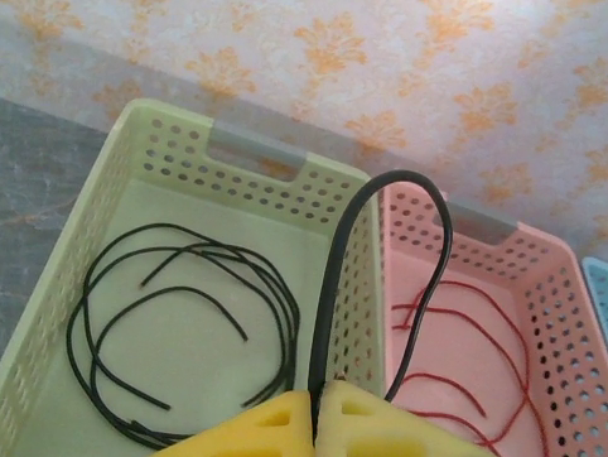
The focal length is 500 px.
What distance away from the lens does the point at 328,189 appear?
434mm

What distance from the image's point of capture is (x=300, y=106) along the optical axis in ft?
1.405

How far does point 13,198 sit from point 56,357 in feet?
0.455

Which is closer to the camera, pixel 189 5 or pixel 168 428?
pixel 168 428

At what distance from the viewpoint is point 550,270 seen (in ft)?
1.600

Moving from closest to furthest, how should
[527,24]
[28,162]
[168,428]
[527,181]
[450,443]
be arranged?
[450,443] → [168,428] → [527,24] → [28,162] → [527,181]

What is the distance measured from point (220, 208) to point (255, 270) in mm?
73

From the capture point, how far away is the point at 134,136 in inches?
15.54

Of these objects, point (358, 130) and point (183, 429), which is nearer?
point (183, 429)

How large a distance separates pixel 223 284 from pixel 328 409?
331 millimetres

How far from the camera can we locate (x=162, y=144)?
15.98 inches

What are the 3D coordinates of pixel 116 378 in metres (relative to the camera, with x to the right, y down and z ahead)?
(-0.123, 0.098, 0.328)

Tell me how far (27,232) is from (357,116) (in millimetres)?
279

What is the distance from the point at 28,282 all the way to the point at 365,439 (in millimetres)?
347

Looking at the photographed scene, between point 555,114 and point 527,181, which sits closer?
point 555,114

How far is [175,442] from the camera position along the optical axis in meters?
0.318

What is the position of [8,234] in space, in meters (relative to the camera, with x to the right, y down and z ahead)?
(-0.217, 0.004, 0.367)

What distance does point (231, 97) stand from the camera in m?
0.426

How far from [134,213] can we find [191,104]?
107 mm

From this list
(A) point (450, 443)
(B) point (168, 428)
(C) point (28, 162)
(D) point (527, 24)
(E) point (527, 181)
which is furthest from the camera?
(E) point (527, 181)

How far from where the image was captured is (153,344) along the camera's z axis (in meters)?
0.354

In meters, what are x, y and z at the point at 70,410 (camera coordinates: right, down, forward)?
(-0.145, 0.113, 0.309)

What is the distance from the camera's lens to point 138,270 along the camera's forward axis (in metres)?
0.383
